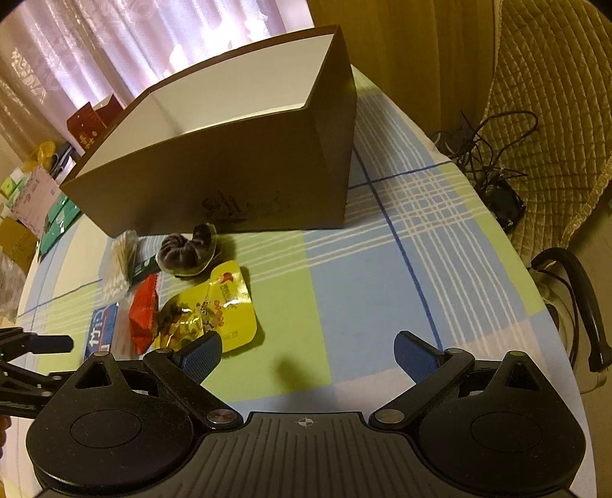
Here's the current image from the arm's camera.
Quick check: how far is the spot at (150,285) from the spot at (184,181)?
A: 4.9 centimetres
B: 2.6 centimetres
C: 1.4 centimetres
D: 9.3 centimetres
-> D
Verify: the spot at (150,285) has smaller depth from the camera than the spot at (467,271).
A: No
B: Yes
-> A
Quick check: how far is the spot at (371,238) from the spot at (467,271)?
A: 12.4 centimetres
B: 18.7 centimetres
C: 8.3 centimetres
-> C
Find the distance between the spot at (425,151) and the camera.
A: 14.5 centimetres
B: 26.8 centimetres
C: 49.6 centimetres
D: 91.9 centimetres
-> B
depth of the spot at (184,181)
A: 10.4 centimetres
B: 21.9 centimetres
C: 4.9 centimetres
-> B
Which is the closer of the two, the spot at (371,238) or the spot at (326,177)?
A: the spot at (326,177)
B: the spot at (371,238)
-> A
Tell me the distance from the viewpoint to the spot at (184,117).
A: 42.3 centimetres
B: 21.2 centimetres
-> A
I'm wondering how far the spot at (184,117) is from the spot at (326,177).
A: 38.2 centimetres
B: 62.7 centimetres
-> A
